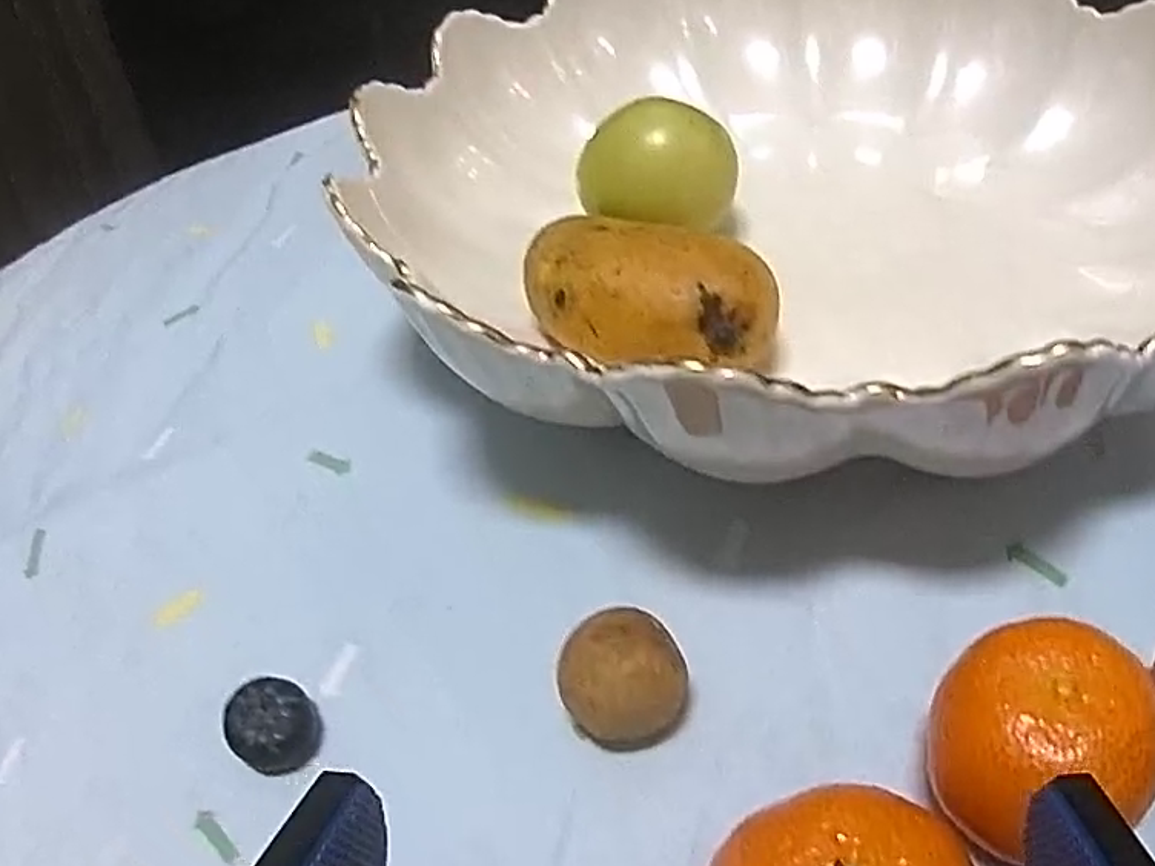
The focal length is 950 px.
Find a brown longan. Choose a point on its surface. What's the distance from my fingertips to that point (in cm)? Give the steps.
Where the fingertips would meet: at (698, 779), depth: about 13.1 cm
Brown longan: at (621, 674), depth: about 17.5 cm
Forward = object depth - fingertip depth = 17.5 - 13.1 = 4.4 cm
Right of the fingertips: about -1.4 cm
Down from the fingertips: about -0.8 cm
Total distance = sqrt(forward^2 + right^2 + down^2) = sqrt(4.4^2 + (-1.4)^2 + (-0.8)^2) = 4.7 cm
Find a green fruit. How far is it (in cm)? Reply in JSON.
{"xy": [658, 158], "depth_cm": 25.3}
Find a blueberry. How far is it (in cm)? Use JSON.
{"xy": [272, 723], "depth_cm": 18.3}
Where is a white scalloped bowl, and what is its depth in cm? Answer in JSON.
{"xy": [1020, 407], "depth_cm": 16.2}
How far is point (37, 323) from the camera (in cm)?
31.1
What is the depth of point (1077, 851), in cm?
9.6
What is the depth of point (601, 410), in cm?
19.3
